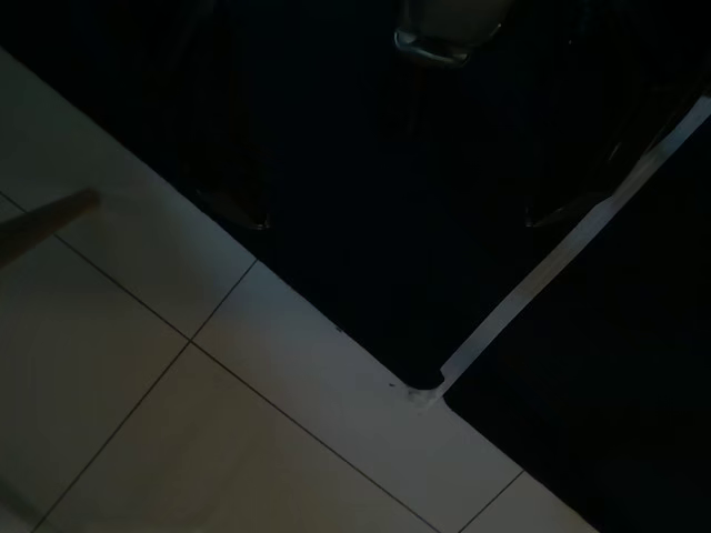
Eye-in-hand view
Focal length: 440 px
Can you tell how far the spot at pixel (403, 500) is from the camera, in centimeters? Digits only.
78.0
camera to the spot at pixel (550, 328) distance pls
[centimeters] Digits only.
70.4
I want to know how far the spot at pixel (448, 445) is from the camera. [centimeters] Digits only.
75.3
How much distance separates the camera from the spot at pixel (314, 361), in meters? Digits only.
0.720
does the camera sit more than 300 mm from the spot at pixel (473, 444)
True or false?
True.
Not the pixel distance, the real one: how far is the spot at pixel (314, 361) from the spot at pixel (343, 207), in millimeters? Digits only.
254
